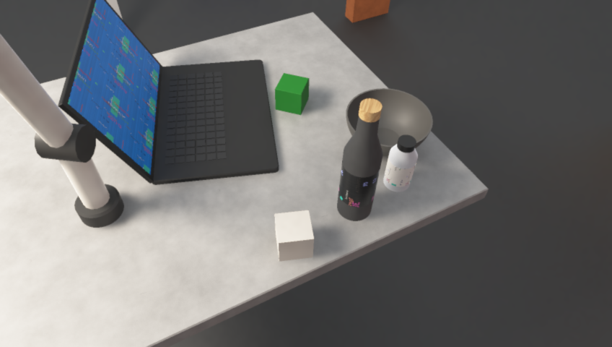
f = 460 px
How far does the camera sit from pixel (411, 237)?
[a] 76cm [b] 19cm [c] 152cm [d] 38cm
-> c
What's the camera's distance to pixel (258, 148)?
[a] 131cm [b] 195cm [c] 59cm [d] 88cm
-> d
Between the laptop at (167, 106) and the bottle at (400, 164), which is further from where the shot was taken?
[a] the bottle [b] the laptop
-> b
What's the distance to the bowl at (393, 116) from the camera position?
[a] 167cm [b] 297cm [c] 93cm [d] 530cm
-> c
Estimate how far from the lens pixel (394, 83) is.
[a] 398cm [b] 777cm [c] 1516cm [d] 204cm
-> d
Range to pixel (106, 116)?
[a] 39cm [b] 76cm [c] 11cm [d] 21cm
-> b
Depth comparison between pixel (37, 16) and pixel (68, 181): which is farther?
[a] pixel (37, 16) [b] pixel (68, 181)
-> a
